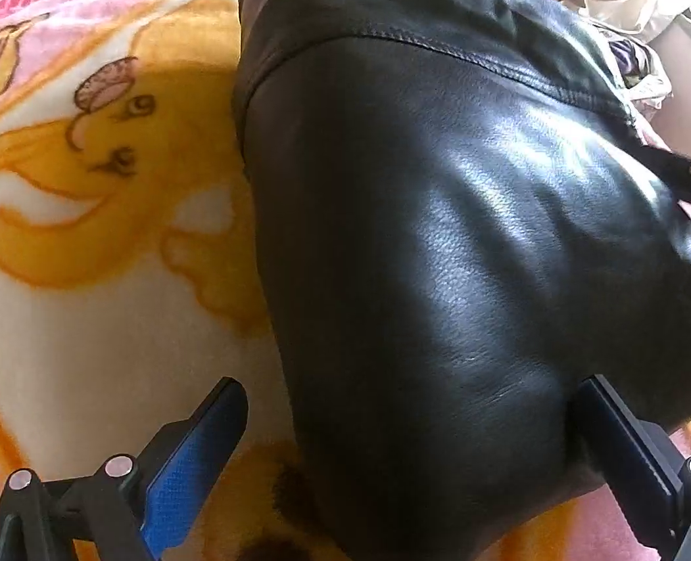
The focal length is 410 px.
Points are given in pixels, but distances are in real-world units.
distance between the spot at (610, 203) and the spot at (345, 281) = 11 cm
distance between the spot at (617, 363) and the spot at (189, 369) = 15 cm
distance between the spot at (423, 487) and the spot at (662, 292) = 12 cm
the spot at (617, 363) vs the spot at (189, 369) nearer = the spot at (617, 363)
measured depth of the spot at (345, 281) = 10 cm
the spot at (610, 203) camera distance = 13 cm
